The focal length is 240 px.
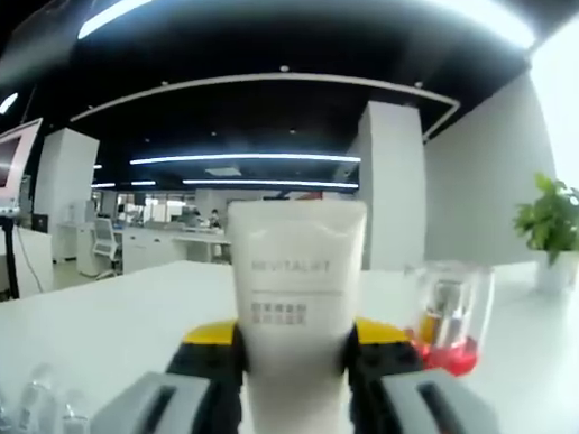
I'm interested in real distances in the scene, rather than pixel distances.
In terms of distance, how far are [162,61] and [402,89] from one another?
280.7 cm

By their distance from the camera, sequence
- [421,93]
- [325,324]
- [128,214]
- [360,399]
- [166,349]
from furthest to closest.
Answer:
[128,214], [421,93], [166,349], [325,324], [360,399]

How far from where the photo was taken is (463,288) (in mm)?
74

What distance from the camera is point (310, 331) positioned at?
84 mm

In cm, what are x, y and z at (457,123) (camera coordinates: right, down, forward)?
(227.0, -127.8, 240.6)

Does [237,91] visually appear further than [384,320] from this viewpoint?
Yes

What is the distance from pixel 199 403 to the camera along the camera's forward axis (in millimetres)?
47

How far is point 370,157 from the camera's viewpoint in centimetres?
261.9

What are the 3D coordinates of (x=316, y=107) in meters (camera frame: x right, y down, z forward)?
(0.374, -1.520, 2.978)

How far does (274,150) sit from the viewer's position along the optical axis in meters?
4.42

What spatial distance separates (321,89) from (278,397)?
3.01 metres

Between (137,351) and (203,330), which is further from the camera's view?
(137,351)

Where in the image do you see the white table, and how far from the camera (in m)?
(138, 313), 0.352 m

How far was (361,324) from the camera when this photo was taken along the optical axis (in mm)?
96

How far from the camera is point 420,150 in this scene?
97.87 inches

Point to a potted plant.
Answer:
(555, 234)

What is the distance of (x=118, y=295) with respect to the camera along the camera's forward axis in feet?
1.37

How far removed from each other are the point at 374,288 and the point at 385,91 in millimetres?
2655

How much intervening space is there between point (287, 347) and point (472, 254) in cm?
294.7
